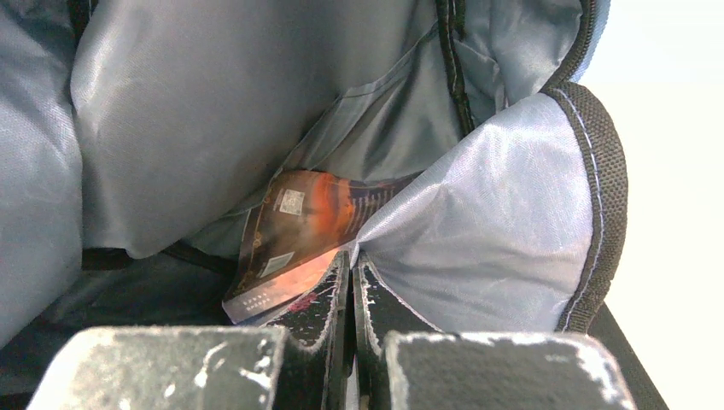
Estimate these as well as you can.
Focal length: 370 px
Prompt: quick q: the surface at (650, 260) farther from cam than the surface at (635, 138)? (yes/no)
Response: no

Prompt: closer one? the surface at (99, 49) / the book at (294, 222)
Response: the surface at (99, 49)

Prompt: Would the surface at (363, 285) be more than 9.1 inches from the camera in this shot? (yes/no)
Response: no

Prompt: What's the distance to the surface at (230, 139) from the camera position?
Response: approximately 8.4 inches

